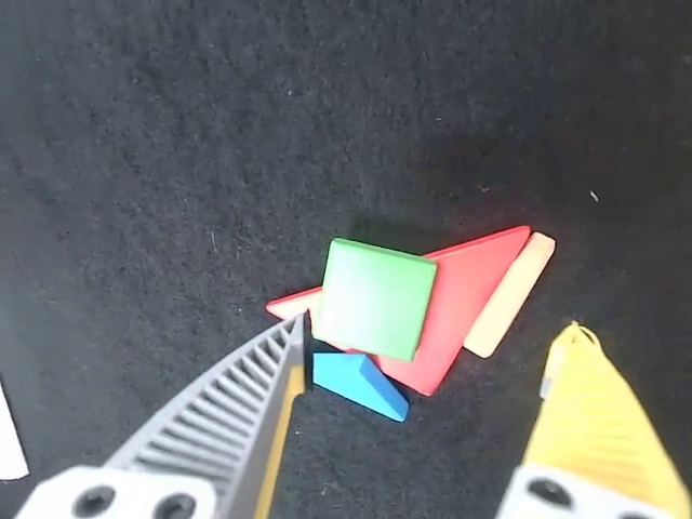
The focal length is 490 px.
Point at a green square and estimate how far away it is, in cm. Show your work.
Location: (372, 297)
Endpoints: (323, 286), (425, 312)
Span in the image = √((425 - 323)² + (312 - 286)²) = 105 px
Physical span ≈ 3.4 cm
Depth = focal length × physical span / span in the image = 490 × 3.4 / 105 = 15.9 cm
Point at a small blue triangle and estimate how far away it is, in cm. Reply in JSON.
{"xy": [361, 382], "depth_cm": 16.9}
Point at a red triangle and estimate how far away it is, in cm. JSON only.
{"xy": [461, 291], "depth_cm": 16.2}
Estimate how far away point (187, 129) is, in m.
0.175
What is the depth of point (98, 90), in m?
0.178
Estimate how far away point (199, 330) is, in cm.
19.5
